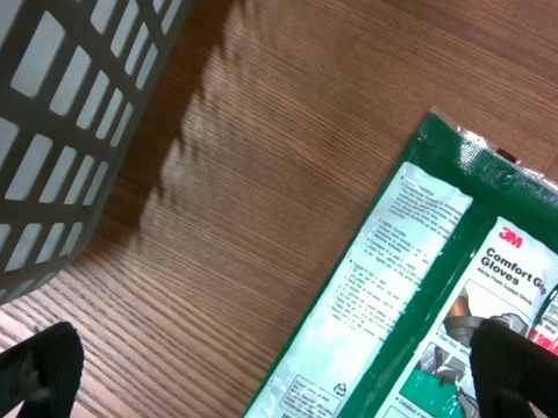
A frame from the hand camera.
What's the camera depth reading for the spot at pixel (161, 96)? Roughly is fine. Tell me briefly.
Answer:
It's roughly 11 inches from the lens.
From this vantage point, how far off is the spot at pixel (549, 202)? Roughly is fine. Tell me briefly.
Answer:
Maybe 10 inches.
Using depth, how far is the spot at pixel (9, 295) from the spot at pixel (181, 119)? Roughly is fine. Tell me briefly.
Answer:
Just about 6 inches.
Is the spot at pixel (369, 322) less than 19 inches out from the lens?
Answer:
yes
